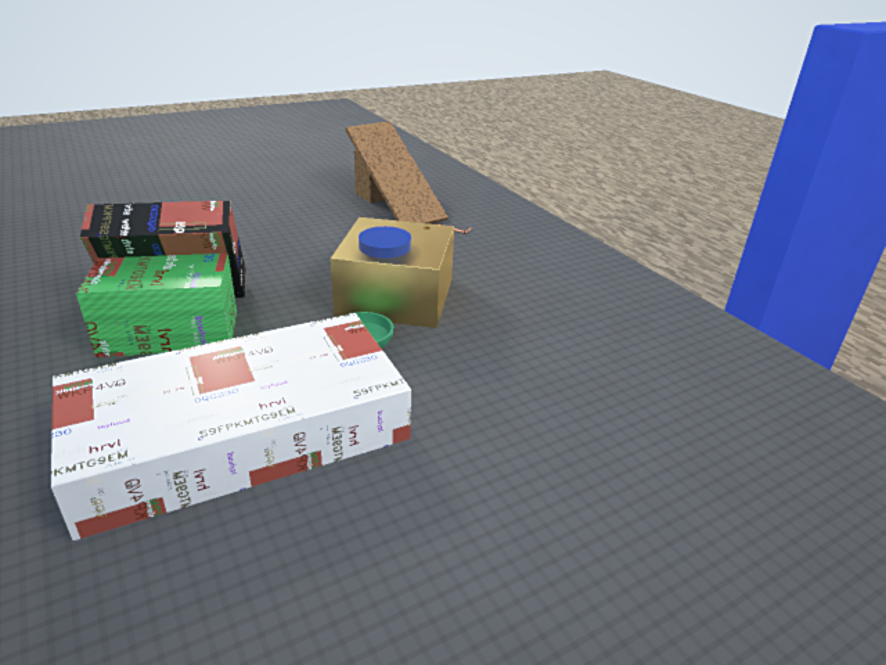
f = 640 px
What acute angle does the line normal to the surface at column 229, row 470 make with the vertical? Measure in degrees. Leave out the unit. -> 90
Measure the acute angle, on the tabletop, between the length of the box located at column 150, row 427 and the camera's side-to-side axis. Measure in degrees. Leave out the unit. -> 27
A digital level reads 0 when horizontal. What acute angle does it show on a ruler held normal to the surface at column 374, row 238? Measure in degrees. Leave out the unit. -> 89
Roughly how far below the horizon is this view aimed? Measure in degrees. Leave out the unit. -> 32
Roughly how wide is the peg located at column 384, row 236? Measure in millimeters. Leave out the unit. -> 50
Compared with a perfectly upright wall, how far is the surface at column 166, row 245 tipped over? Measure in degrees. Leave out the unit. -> 24
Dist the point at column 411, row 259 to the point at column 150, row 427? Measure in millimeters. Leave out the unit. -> 270
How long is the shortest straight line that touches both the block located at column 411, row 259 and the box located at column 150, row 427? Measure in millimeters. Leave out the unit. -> 64
